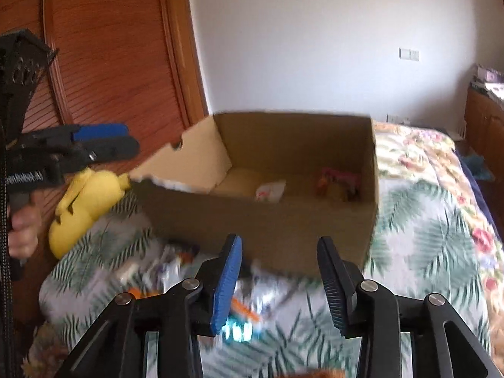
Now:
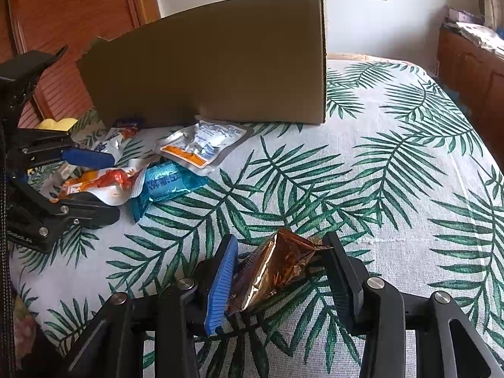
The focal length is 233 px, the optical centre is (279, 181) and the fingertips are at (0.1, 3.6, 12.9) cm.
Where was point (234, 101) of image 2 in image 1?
[284, 257]
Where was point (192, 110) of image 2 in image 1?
[248, 259]
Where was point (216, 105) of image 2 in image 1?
[269, 260]
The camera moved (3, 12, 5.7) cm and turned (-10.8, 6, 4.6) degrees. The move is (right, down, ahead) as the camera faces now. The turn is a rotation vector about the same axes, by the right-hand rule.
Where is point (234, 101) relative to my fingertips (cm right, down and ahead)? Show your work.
In image 1: (284, 257)
Lens distortion: too large to triangulate
Depth by eye ≈ 20.7 cm
Right of the camera ≈ -4.2 cm
Down from the camera ≈ -7.6 cm
Offset = (right, down, depth) - fingertips = (-4.2, -7.6, 20.7) - (0.1, 3.6, 12.9) = (-4.3, -11.2, 7.8) cm
If I closed now, would that point be between the fingertips? no
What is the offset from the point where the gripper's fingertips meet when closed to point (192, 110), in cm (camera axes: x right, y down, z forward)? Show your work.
In image 1: (248, 259)
Lens distortion: too large to triangulate
Depth by eye ≈ 22.2 cm
Right of the camera ≈ -9.0 cm
Down from the camera ≈ -7.3 cm
Offset = (right, down, depth) - fingertips = (-9.0, -7.3, 22.2) - (0.1, 3.6, 12.9) = (-9.1, -10.9, 9.3) cm
If I closed now, would that point be between the fingertips? no
